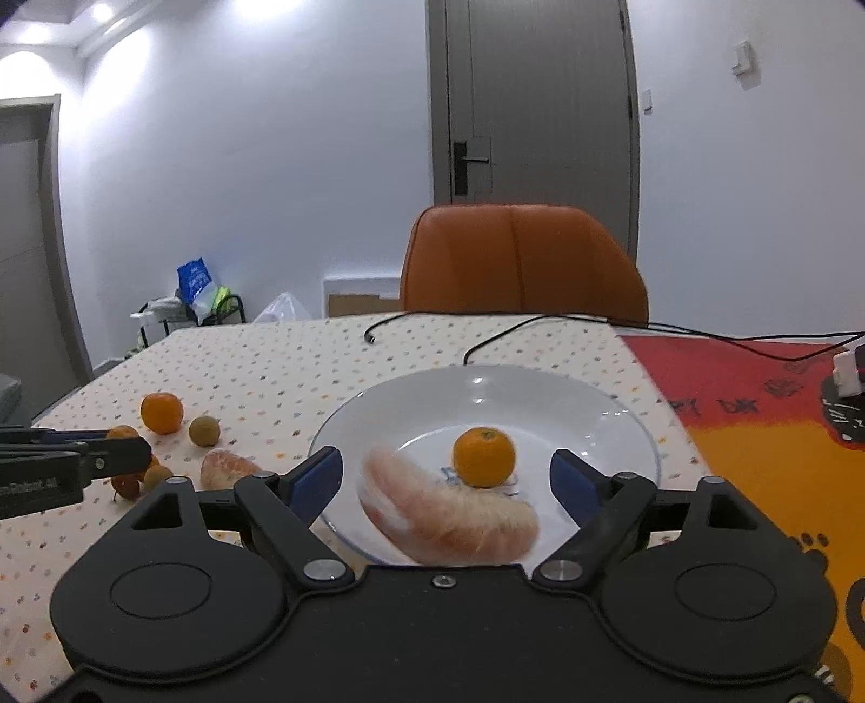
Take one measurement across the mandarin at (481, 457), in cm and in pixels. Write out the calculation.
Real size ≈ 4.0 cm
Edges: (451, 457), (516, 457)
Apparent size = 516 − 451 = 65 px
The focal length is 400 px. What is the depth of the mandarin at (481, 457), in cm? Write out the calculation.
Depth = focal length × real size / apparent size = 400 × 4.0 / 65 = 24.6 cm
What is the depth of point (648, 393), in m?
0.34
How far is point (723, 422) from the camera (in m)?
0.30
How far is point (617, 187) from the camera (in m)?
1.53
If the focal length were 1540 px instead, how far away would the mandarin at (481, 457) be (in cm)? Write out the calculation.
Depth = focal length × real size / apparent size = 1540 × 4.0 / 65 = 94.8 cm
